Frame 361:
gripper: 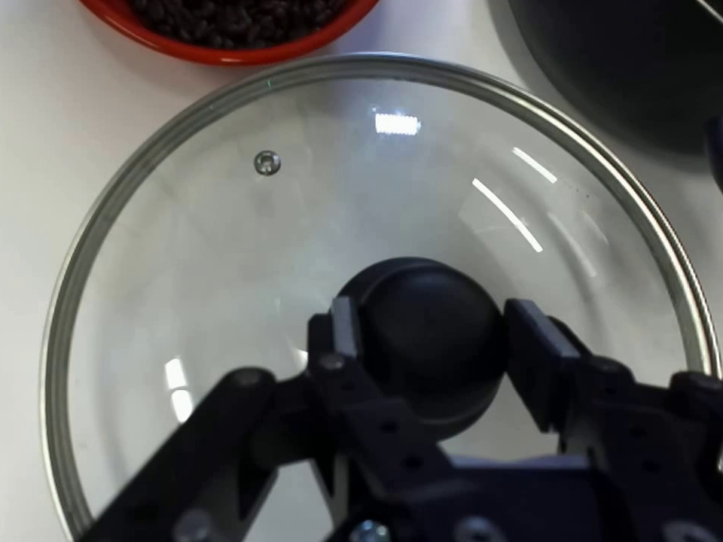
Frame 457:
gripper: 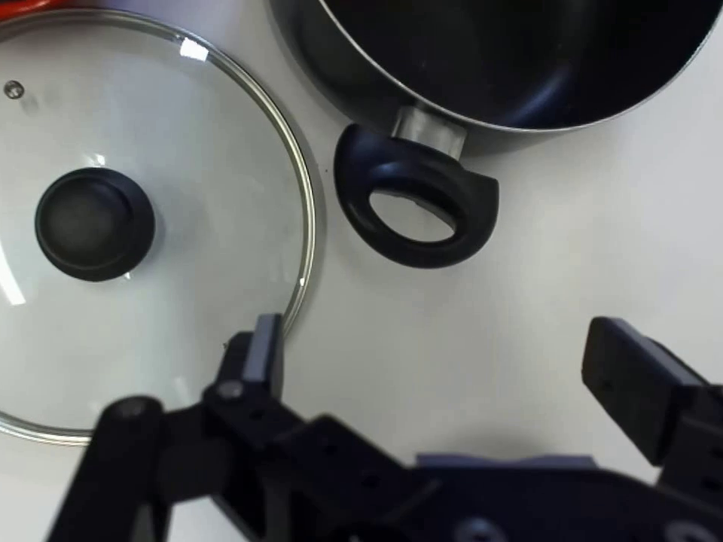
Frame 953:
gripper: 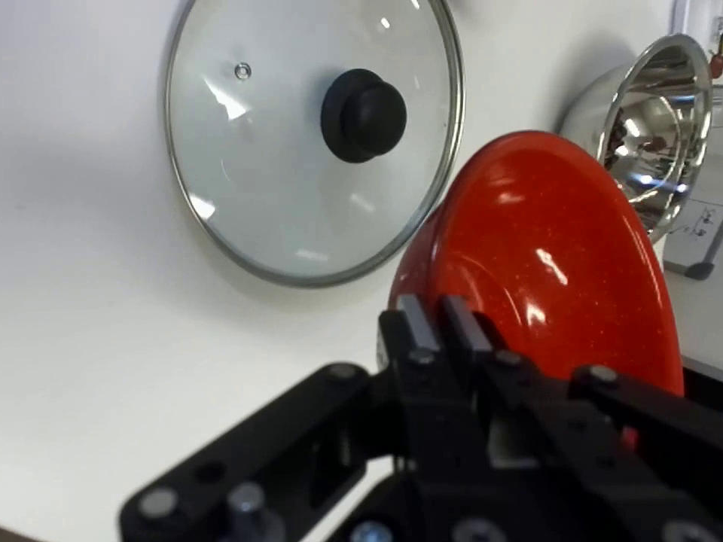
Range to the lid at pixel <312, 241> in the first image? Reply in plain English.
The lid at pixel <312, 241> in the first image is at a depth of 23.1 cm.
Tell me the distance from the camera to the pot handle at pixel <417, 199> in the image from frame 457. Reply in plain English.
In camera coordinates, the pot handle at pixel <417, 199> in the image from frame 457 has a depth of 26.1 cm.
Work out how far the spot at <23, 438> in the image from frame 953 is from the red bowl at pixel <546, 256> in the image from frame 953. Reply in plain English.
A string stretched from the spot at <23, 438> in the image from frame 953 to the red bowl at pixel <546, 256> in the image from frame 953 would measure 30.7 cm.
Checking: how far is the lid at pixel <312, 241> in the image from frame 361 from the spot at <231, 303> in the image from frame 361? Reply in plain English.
The estimated distance from the spot at <231, 303> in the image from frame 361 to the lid at pixel <312, 241> in the image from frame 361 is 4.2 cm.
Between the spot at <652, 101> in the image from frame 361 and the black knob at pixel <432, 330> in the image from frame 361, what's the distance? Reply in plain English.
The black knob at pixel <432, 330> in the image from frame 361 lies at a distance from the spot at <652, 101> in the image from frame 361 of about 18.8 cm.
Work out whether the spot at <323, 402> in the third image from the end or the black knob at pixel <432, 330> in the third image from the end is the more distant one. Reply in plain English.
Of the spot at <323, 402> in the third image from the end and the black knob at pixel <432, 330> in the third image from the end, the one with the larger depth is the black knob at pixel <432, 330> in the third image from the end.
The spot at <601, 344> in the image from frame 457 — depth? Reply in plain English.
The spot at <601, 344> in the image from frame 457 is at a depth of 15.6 cm.
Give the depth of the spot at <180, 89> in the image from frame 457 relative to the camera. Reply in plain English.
The estimated depth of the spot at <180, 89> in the image from frame 457 from the camera is 32.4 cm.
